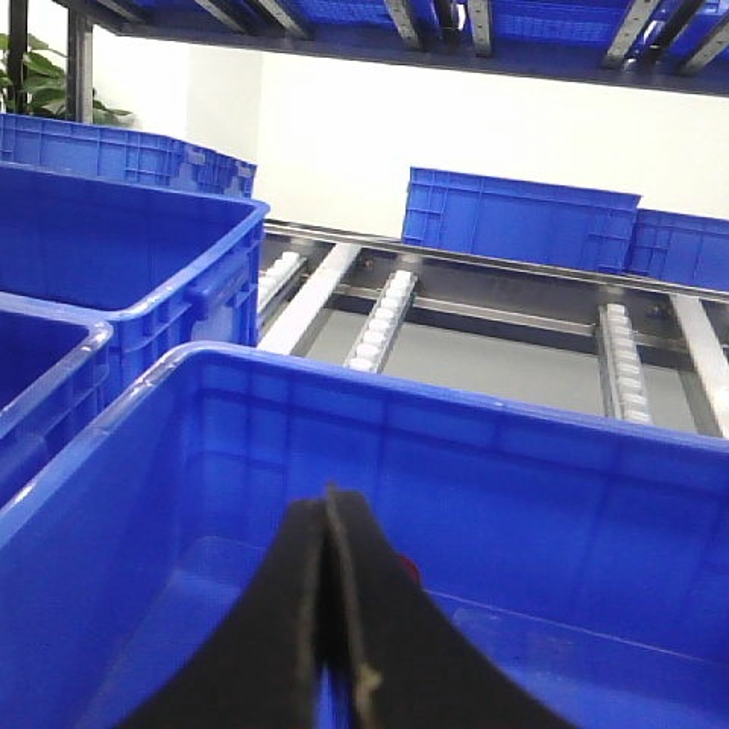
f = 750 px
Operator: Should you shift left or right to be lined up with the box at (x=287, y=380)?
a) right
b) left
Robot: b
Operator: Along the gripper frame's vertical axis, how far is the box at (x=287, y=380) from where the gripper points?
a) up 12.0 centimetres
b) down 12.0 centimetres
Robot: b
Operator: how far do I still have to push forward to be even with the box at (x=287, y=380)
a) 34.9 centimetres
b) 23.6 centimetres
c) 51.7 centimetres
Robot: a
